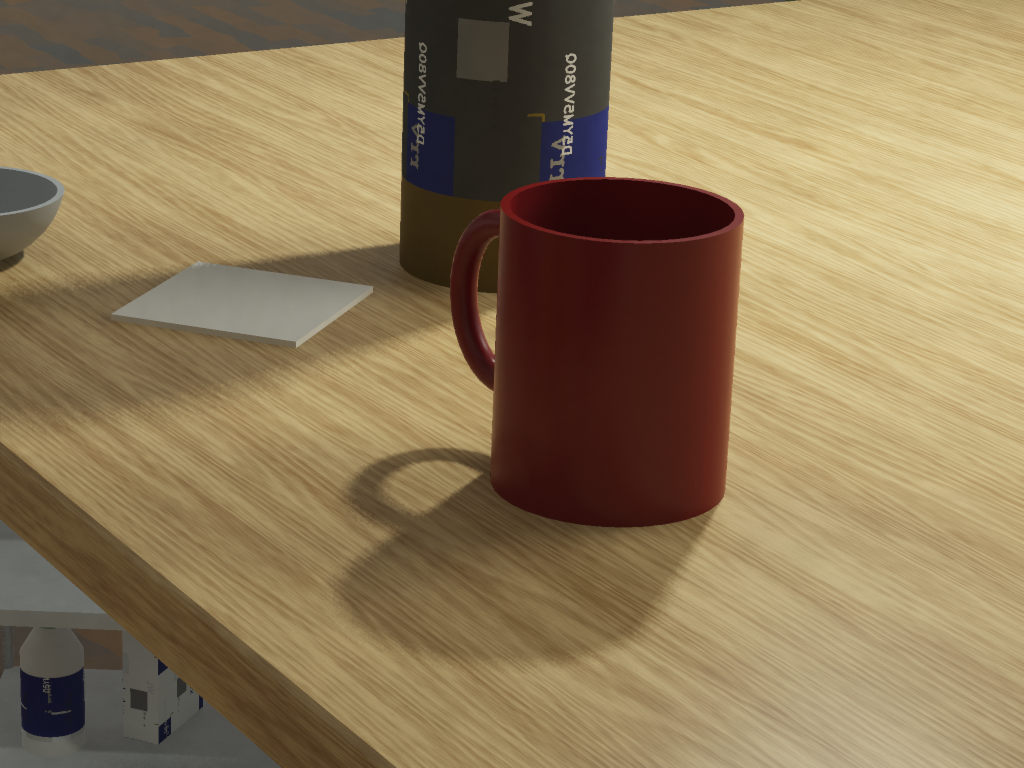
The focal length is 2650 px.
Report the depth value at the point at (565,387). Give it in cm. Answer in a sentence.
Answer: The camera's distance to the point at (565,387) comes out to 86.7 cm.
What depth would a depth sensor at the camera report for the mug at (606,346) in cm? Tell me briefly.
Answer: The mug at (606,346) is at a depth of 85.9 cm.
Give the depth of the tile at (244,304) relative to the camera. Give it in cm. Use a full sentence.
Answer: Relative to the camera, the tile at (244,304) sits at a depth of 108.2 cm.
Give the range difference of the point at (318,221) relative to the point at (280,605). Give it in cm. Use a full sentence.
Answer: Along the depth axis, the point at (318,221) lies beyond the point at (280,605) by 40.1 cm.
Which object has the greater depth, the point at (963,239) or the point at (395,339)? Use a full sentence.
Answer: Of the point at (963,239) and the point at (395,339), the one farther from the camera is the point at (963,239).
